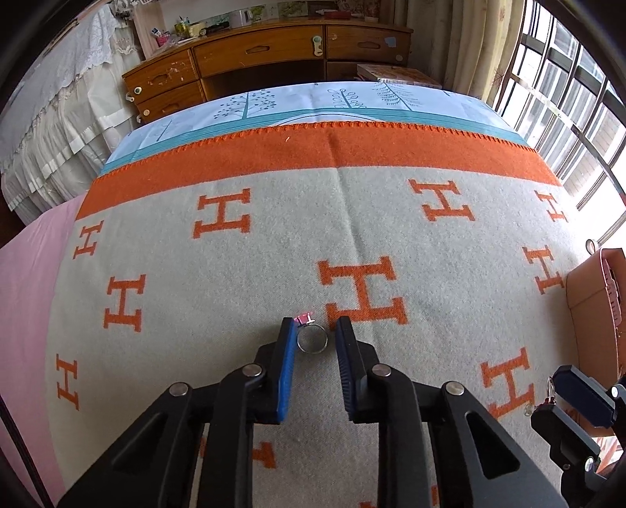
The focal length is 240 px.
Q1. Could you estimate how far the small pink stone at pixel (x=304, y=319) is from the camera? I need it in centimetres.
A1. I'd estimate 12.5 cm.

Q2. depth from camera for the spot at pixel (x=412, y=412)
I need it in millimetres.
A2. Approximately 55 mm.

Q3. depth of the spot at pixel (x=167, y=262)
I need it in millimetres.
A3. Close to 154 mm.

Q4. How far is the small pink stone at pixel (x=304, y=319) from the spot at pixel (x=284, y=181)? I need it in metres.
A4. My estimate is 0.112 m.

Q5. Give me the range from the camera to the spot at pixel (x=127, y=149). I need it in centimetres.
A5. Somewhere near 25.1 cm.

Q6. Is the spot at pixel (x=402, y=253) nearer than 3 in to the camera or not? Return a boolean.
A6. False

